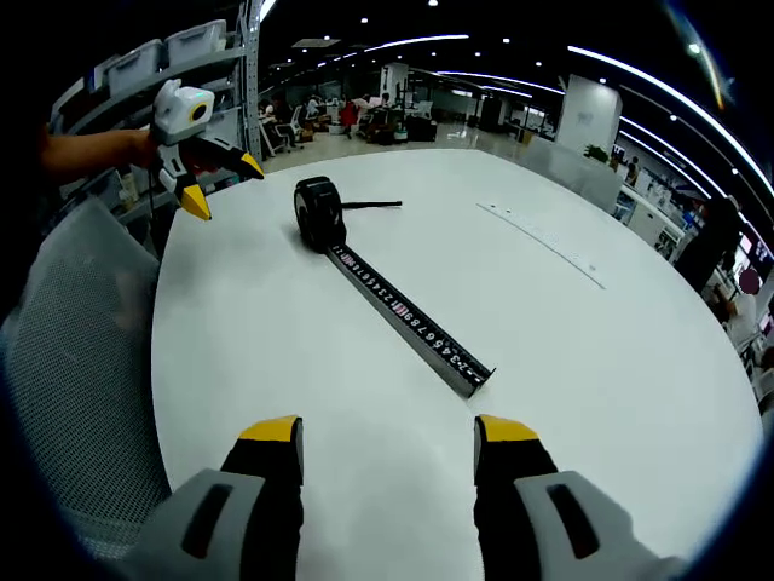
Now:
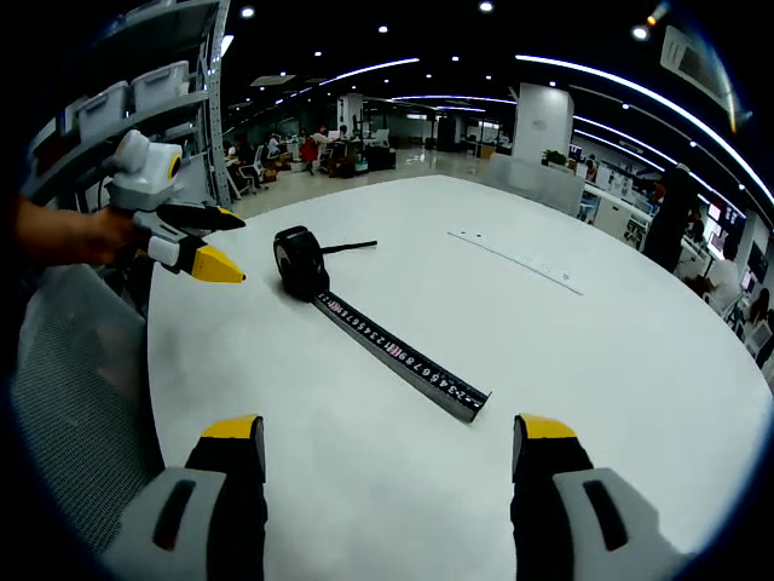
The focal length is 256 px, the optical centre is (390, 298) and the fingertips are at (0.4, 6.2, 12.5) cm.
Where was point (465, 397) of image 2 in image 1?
[467, 370]
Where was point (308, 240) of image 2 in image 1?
[328, 190]
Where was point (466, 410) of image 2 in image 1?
[465, 384]
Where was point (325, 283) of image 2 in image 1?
[341, 236]
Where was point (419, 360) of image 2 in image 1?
[424, 322]
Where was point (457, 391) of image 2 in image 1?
[460, 362]
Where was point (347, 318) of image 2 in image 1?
[358, 272]
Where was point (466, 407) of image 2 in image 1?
[466, 380]
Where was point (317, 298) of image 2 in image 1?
[331, 250]
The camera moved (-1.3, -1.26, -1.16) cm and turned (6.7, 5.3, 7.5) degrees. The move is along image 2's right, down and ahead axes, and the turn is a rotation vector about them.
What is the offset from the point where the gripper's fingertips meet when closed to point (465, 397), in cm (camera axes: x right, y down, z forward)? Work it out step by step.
In image 1: (467, 370)
Lens distortion: too large to triangulate
Depth: about 20.3 cm
Right of the camera: about 6.5 cm
Down from the camera: about 8.5 cm
From the fingertips = (right, down, depth) - fingertips = (6.5, 8.5, 20.3) - (0.4, 6.2, 12.5) = (6.1, 2.3, 7.8) cm
Would the fingertips close on that exact spot? no
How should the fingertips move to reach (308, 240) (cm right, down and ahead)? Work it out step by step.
In image 1: (328, 190)
Lens distortion: too large to triangulate
Depth: about 30.3 cm
Right of the camera: about -10.2 cm
Down from the camera: about -7.3 cm
From the fingertips = (right, down, depth) - fingertips = (-10.2, -7.3, 30.3) - (0.4, 6.2, 12.5) = (-10.6, -13.5, 17.8) cm
Would the fingertips close on that exact spot? no
